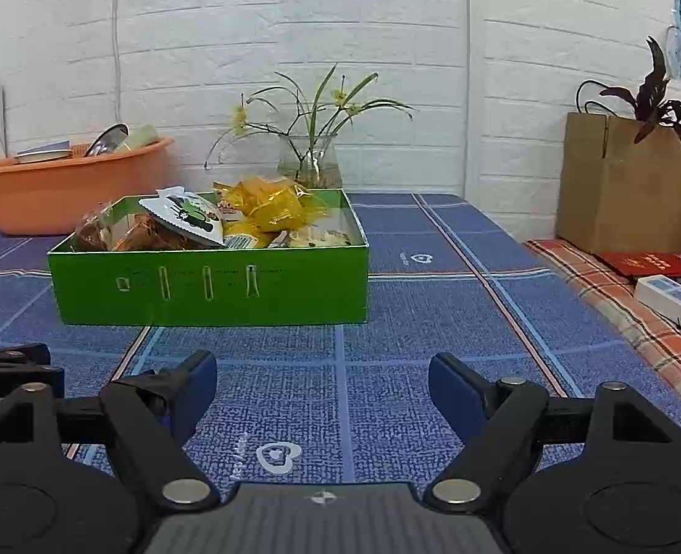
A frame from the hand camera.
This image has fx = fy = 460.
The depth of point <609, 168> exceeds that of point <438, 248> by 12.3 centimeters.
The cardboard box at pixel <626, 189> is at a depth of 70.3 centimeters.
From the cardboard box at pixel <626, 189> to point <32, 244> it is 98.8 centimeters.
